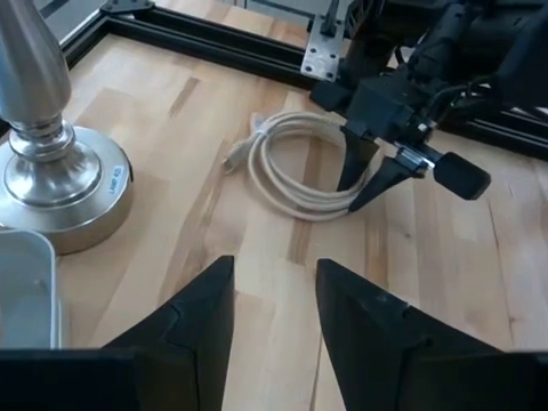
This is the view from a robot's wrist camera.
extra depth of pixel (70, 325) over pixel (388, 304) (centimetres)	20
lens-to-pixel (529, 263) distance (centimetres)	42
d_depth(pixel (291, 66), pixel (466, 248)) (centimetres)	12
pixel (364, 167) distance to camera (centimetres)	39
